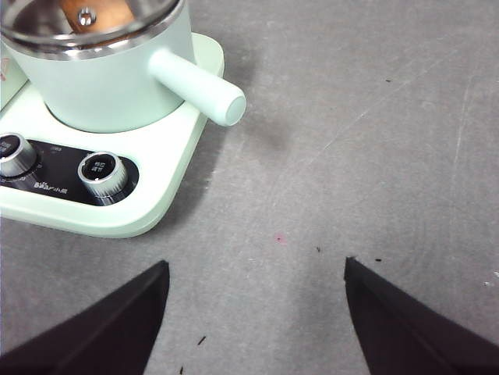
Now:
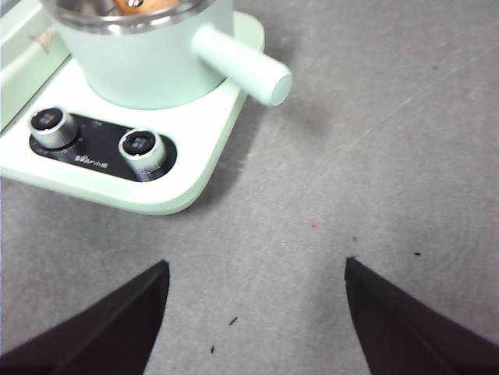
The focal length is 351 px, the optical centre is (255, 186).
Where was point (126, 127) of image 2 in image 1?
[86, 151]
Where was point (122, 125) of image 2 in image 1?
[82, 149]
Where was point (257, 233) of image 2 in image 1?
[224, 249]
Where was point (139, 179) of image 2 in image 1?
[101, 203]
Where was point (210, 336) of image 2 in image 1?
[179, 357]
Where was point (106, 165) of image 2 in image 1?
[66, 190]
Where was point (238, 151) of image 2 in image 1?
[202, 169]
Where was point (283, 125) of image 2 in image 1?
[246, 141]
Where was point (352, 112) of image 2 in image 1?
[312, 126]
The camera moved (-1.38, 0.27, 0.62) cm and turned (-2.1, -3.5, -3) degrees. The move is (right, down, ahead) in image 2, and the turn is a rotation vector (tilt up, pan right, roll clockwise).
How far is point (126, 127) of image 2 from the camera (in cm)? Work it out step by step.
Same point in image 1: (86, 151)
Lens distortion: small
Without the rotation = (86, 151) rotated by (2.1, 3.5, 3) degrees = (113, 131)
Shift in x = 113 - 126 = -13 px
Pixels from centre = 113 - 255 = -142 px
Depth = (focal length * move right - pixels from centre * move ahead) / shift = (351 * (-1.38) - (-142) * 0.62) / (-13) = (-484.38 - (-88.04)) / (-13) = -396.34 / (-13) = 30.5 cm
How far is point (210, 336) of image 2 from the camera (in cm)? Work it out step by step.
Same point in image 1: (179, 357)
Lens distortion: small
Without the rotation = (179, 357) rotated by (2.1, 3.5, 3) degrees = (194, 336)
Shift in x = 194 - 210 = -16 px
Pixels from centre = 194 - 255 = -61 px
Depth = (focal length * move right - pixels from centre * move ahead) / shift = (351 * (-1.38) - (-61) * 0.62) / (-16) = (-484.38 - (-37.82)) / (-16) = -446.56 / (-16) = 27.9 cm
